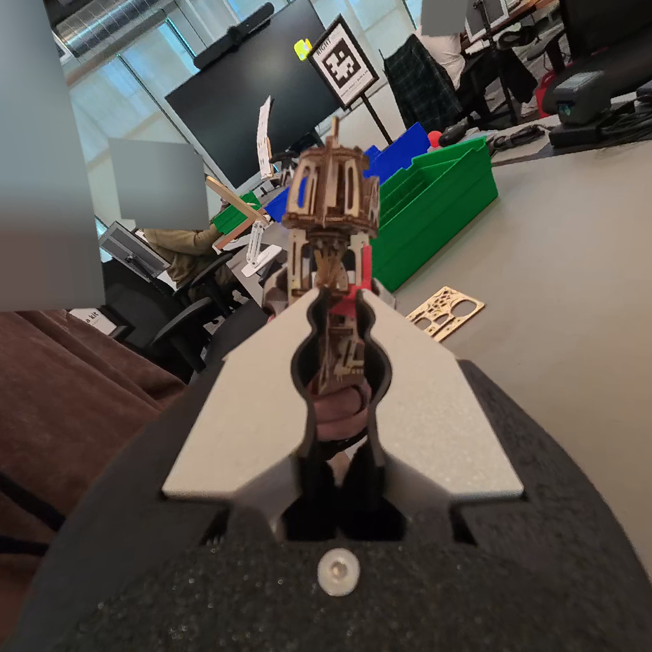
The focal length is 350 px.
lens-to-green bin at (x=435, y=208) distance: 562 mm
the punched-out wooden sheet at (x=446, y=313) vs the brown sleeve at (x=15, y=408) farther: the punched-out wooden sheet
nearer of pixel (x=253, y=483) and pixel (x=304, y=238): pixel (x=253, y=483)
